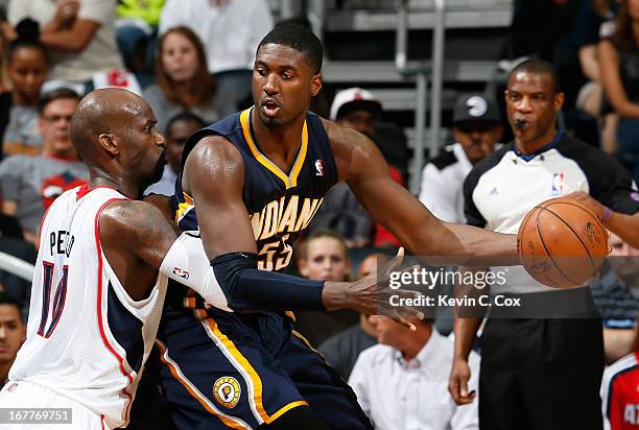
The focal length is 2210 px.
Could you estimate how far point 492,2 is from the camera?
60.5ft

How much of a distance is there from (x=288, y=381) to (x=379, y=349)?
400 centimetres

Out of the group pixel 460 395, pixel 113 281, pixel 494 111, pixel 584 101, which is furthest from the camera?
pixel 584 101

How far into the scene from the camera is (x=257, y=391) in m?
8.10

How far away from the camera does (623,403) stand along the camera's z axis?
36.4 feet

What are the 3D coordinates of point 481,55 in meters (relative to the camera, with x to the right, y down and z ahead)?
(1.34, -1.31, 18.20)

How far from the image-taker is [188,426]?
8.42 metres

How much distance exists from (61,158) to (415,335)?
3.94 metres

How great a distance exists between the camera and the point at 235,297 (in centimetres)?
777

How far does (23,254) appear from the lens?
13.0 m

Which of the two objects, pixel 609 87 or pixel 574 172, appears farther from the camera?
pixel 609 87

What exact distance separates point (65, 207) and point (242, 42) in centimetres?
878

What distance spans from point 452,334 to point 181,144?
2577 millimetres

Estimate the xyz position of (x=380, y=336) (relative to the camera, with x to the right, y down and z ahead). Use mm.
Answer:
(331, 660, 11974)

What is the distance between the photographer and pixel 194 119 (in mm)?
14570

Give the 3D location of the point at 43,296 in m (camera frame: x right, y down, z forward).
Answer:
(-1.05, 0.31, 8.43)

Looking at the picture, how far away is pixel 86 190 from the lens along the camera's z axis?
850 centimetres

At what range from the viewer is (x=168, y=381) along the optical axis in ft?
28.0

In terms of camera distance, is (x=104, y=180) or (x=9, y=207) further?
(x=9, y=207)

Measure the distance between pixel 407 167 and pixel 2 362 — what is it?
5.69m

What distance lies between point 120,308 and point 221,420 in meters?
0.56

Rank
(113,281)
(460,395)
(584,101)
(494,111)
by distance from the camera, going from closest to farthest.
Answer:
(113,281) → (460,395) → (494,111) → (584,101)

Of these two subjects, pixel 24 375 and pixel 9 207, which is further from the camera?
pixel 9 207
